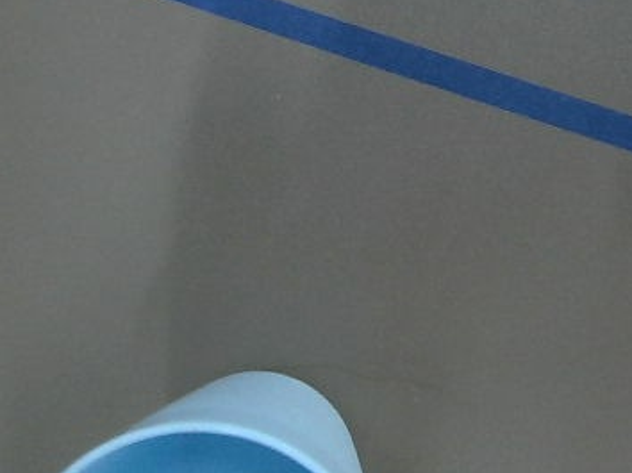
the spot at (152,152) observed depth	25.0 cm.
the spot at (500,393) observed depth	24.8 cm.
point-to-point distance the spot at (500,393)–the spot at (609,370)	3.3 cm.
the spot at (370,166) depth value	24.5 cm.
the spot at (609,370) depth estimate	24.4 cm.
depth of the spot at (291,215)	24.8 cm.
